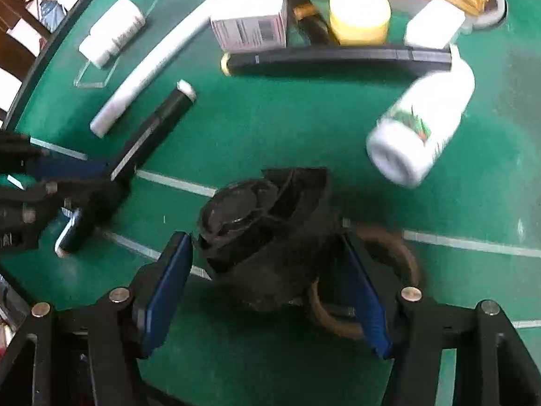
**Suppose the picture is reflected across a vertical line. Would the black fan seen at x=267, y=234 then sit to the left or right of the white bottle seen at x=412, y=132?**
right

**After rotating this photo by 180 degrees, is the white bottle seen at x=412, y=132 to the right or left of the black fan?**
left

